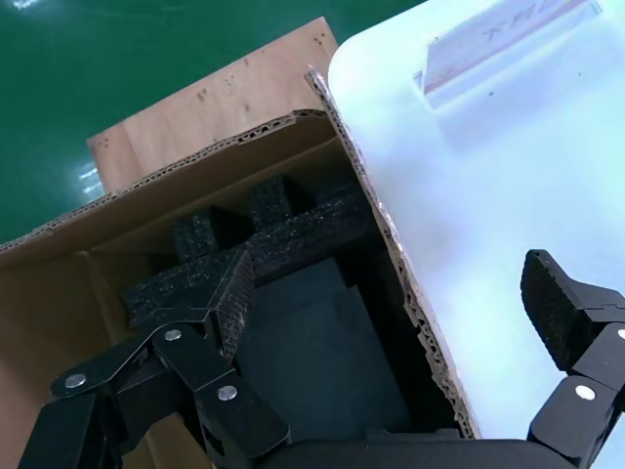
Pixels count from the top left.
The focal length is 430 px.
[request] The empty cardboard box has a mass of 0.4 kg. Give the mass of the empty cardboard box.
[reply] 0.4 kg
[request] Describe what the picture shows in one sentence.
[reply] A black two-fingered gripper is positioned over an open cardboard box containing black foam-like pieces and a flat dark item, next to a white surface and above a green floor.
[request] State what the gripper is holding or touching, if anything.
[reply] The gripper's jaws are open and it doesn't appear to be holding anything.
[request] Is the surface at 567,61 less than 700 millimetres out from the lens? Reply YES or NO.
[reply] YES
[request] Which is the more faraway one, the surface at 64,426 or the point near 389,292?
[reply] the point near 389,292
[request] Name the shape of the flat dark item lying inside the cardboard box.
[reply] Roughly rectangular
